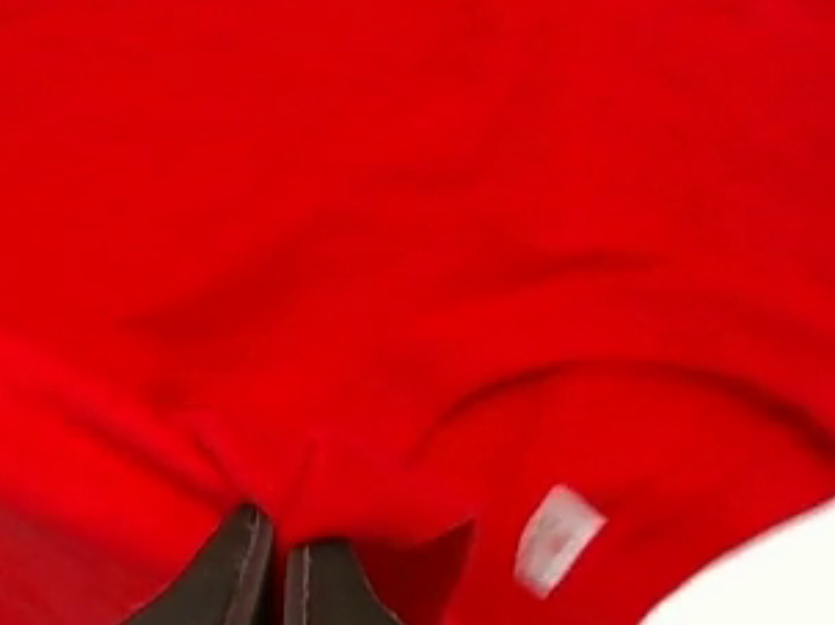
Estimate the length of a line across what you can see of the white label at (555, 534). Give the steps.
Physical size ~ 3.0 cm
Edge pixels: (519, 582), (583, 500)
Size in pixels = sqrt((583 - 519)**2 + (582 - 500)**2) = 104 px
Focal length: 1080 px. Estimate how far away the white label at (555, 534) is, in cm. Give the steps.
Depth = focal length * physical size / size in pixels = 1080 * 3.0 / 104 = 31.2 cm
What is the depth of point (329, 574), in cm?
11.9
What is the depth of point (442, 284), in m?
0.327
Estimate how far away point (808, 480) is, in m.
0.301
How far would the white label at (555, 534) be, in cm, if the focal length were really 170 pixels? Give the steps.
Depth = focal length * physical size / size in pixels = 170 * 3.0 / 104 = 4.9 cm
